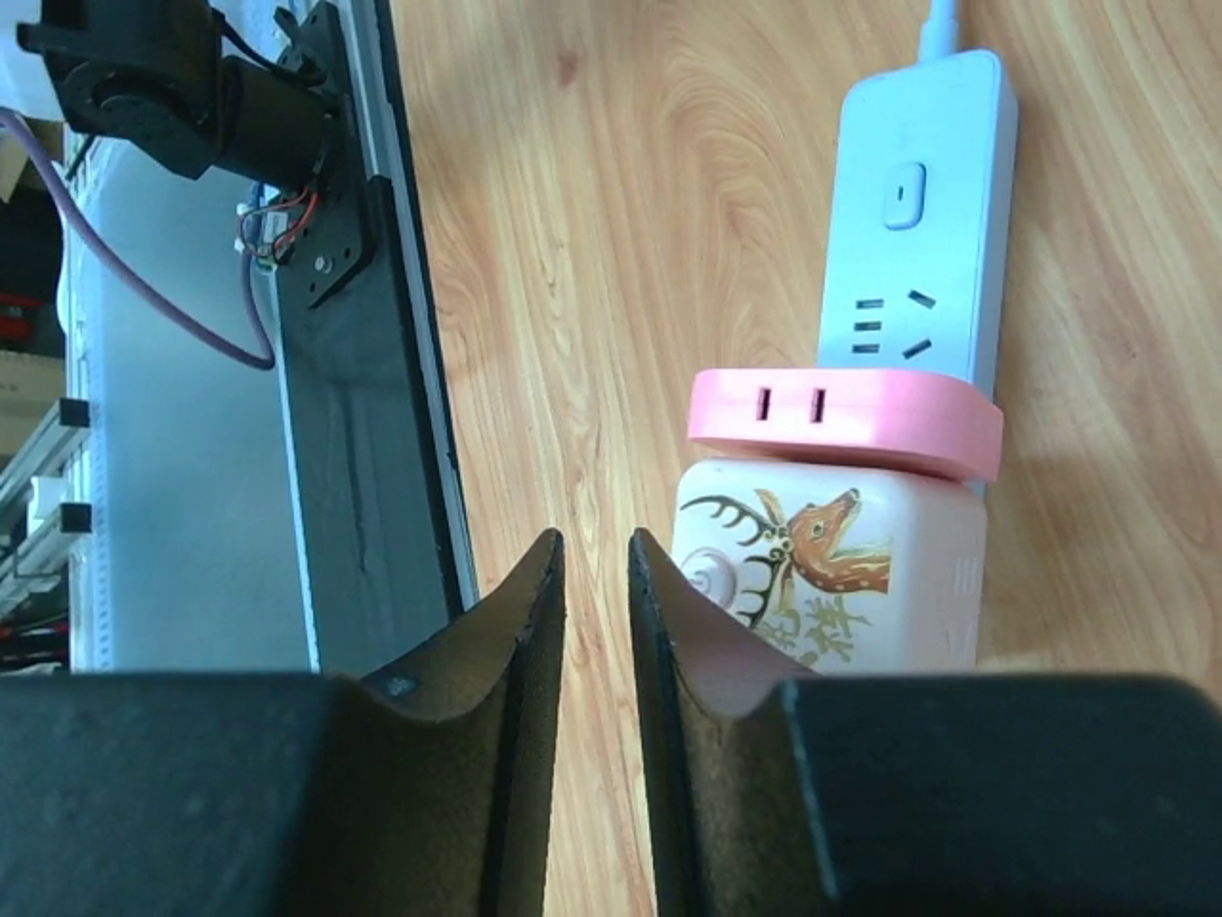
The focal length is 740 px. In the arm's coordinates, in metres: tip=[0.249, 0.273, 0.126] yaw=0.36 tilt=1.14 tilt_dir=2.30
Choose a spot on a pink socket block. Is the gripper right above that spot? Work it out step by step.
Pink socket block: at (919, 421)
Going straight down, the gripper lands at: (823, 559)
Gap right in the picture ≈ 0.055 m
Gap up in the picture ≈ 0.026 m
Picture right, in the arm's axes = (cos(yaw), sin(yaw)) = (cos(0.36), sin(0.36)) = (0.936, 0.352)
Picture up, in the arm's axes = (-sin(yaw), cos(yaw)) = (-0.352, 0.936)
Move = gap right × picture right + gap up × picture up = 0.055 × (0.936, 0.352) + 0.026 × (-0.352, 0.936) = (0.042, 0.044) m
Target = tip + move = (0.249, 0.273) + (0.042, 0.044) = (0.291, 0.317) m
Length of the move = √(0.042² + 0.044²) = 0.061 m
Lined up (within 0.02 m)? 0.061 ≥ 0.02, so no
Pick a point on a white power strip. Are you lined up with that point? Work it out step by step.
White power strip: at (913, 281)
Going straight down, the gripper lands at: (823, 559)
Gap right in the picture ≈ 0.042 m
Gap up in the picture ≈ 0.074 m
Picture right, in the arm's axes = (cos(yaw), sin(yaw)) = (cos(0.36), sin(0.36)) = (0.936, 0.352)
Picture up, in the arm's axes = (-sin(yaw), cos(yaw)) = (-0.352, 0.936)
Move = gap right × picture right + gap up × picture up = 0.042 × (0.936, 0.352) + 0.074 × (-0.352, 0.936) = (0.013, 0.084) m
Target = tip + move = (0.249, 0.273) + (0.013, 0.084) = (0.262, 0.357) m
Length of the move = √(0.013² + 0.084²) = 0.085 m
Lined up (within 0.02 m)? 0.085 ≥ 0.02, so no
